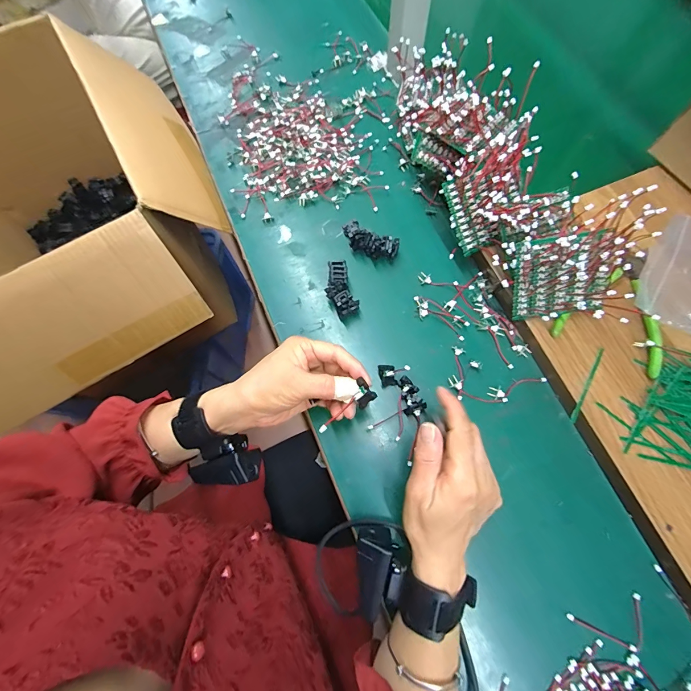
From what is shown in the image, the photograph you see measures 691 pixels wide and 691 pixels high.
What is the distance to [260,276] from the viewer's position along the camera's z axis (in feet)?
1.427

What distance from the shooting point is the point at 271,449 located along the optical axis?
22.12 inches

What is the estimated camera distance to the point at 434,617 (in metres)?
0.263

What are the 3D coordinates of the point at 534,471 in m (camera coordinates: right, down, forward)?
(0.195, 0.130, 0.354)

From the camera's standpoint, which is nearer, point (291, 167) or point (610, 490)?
point (610, 490)

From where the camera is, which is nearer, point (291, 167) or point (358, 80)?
point (291, 167)

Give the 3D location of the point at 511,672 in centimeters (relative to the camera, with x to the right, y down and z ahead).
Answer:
(14.9, 29.4, 30.8)

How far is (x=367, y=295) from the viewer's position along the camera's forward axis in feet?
1.382

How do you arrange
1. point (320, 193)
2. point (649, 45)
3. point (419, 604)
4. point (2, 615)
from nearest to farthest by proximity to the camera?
point (2, 615)
point (419, 604)
point (320, 193)
point (649, 45)

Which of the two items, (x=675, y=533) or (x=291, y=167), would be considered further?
(x=291, y=167)

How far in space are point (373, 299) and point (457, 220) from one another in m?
0.128

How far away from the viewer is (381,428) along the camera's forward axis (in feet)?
1.232

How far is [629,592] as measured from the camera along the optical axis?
1.041 feet

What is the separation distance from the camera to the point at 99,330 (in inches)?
19.14

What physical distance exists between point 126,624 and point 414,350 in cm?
32.0

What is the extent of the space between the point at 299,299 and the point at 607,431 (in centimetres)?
35.3

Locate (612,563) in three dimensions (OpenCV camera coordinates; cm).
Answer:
(24.8, 20.3, 31.9)

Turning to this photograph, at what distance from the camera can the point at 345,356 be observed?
308mm

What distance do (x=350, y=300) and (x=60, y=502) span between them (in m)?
0.305

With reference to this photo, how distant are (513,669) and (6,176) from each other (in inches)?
48.33

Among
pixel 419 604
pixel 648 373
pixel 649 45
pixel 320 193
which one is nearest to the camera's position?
pixel 419 604

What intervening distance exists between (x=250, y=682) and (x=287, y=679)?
3.1cm

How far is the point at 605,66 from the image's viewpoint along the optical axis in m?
0.693
